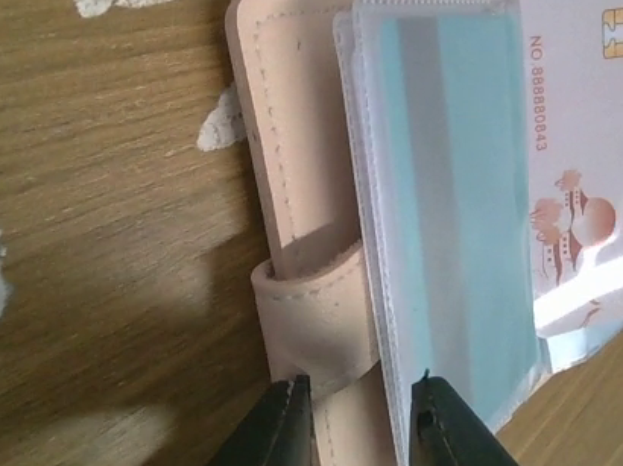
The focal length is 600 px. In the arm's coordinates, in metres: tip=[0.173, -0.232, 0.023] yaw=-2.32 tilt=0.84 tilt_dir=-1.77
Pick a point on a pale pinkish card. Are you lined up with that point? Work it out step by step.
Pale pinkish card: at (620, 53)
Going straight down, the gripper lands at: (335, 406)
Offset right in the picture ~ 0.080 m
Offset up in the picture ~ 0.066 m
Picture right, in the arm's axes = (cos(yaw), sin(yaw)) = (cos(-2.32), sin(-2.32)) = (-0.681, -0.732)
Picture up, in the arm's axes = (-sin(yaw), cos(yaw)) = (0.732, -0.681)
Move = offset right * picture right + offset up * picture up = 0.080 * (-0.681, -0.732) + 0.066 * (0.732, -0.681) = (-0.006, -0.104) m
New position = tip + move = (0.173, -0.232) + (-0.006, -0.104) = (0.167, -0.336) m
Distance to move = sqrt((-0.006)**2 + (-0.104)**2) = 0.104 m
Lined up (within 0.02 m)? 0.104 >= 0.02, so no
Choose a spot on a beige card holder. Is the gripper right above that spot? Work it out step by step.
Beige card holder: at (309, 289)
Going straight down, the gripper lands at: (335, 406)
Offset right in the picture ~ -0.007 m
Offset up in the picture ~ 0.021 m
Picture right, in the arm's axes = (cos(yaw), sin(yaw)) = (cos(-2.32), sin(-2.32)) = (-0.681, -0.732)
Picture up, in the arm's axes = (-sin(yaw), cos(yaw)) = (0.732, -0.681)
Move = offset right * picture right + offset up * picture up = -0.007 * (-0.681, -0.732) + 0.021 * (0.732, -0.681) = (0.020, -0.009) m
New position = tip + move = (0.173, -0.232) + (0.020, -0.009) = (0.193, -0.241) m
Distance to move = sqrt(0.020**2 + (-0.009)**2) = 0.022 m
Lined up (within 0.02 m)? 0.022 >= 0.02, so no
